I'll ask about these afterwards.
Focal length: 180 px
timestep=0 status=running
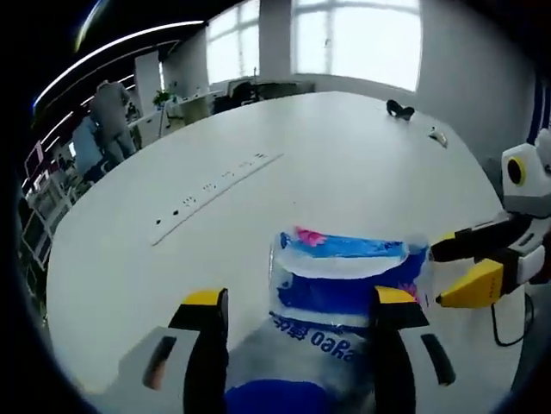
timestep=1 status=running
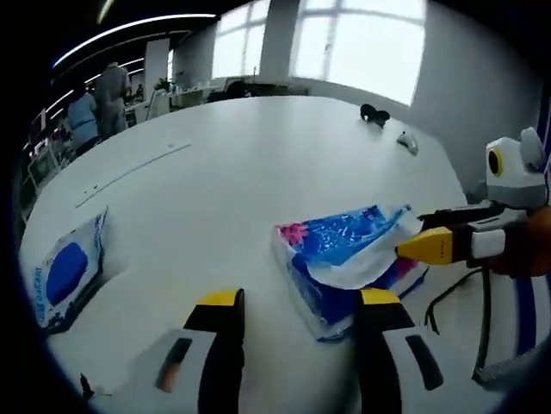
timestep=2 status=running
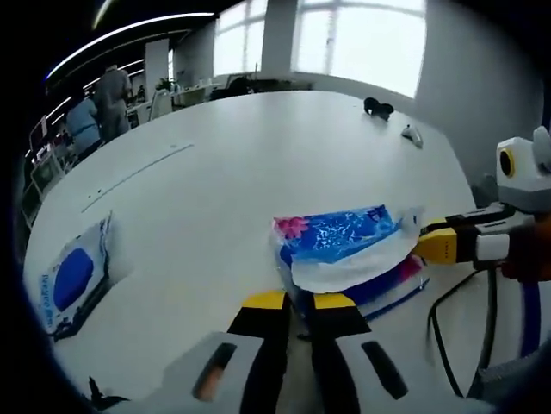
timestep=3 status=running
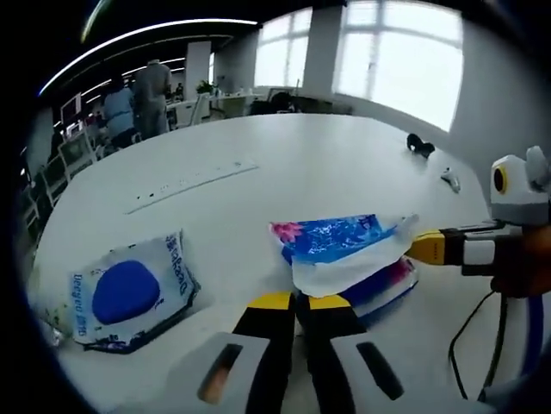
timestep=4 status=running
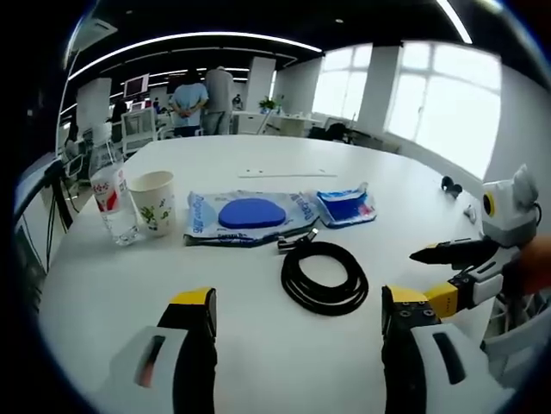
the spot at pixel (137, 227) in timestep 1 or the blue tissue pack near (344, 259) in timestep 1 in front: the blue tissue pack near (344, 259) in timestep 1
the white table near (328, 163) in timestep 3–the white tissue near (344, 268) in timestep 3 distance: 0.365 meters
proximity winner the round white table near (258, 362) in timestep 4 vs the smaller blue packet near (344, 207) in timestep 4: the round white table
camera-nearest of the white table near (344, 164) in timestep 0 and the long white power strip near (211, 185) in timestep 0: the long white power strip
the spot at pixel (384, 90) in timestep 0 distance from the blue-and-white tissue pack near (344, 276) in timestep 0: 2.362 meters
